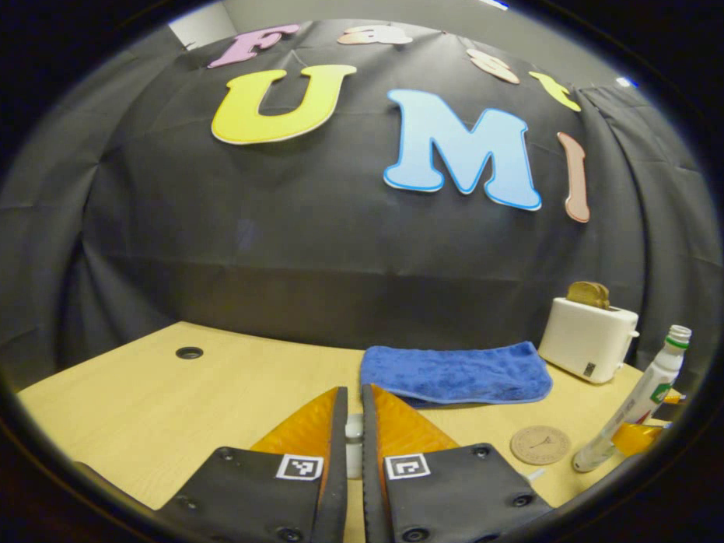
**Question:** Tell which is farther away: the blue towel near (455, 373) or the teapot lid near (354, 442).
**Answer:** The blue towel

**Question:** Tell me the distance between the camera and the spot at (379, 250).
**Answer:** Roughly 52.1 cm

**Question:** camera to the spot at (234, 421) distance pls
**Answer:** Roughly 23.4 cm

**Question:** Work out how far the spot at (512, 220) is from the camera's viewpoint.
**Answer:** Roughly 50.4 cm

